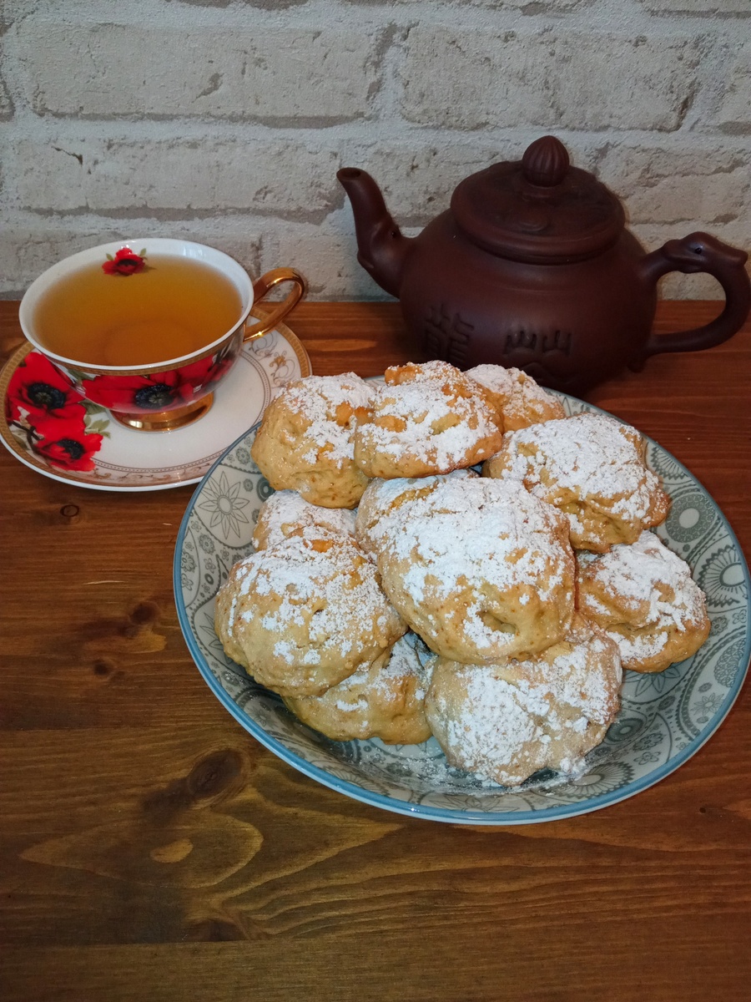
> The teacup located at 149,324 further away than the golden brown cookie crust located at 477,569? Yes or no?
yes
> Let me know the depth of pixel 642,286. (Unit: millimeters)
about 454 millimeters
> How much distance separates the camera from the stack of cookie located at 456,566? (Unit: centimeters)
about 33.8 centimeters
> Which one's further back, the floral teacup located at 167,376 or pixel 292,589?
the floral teacup located at 167,376
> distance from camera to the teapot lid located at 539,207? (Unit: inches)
about 17.1 inches
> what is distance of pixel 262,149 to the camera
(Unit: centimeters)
about 50.4 centimeters
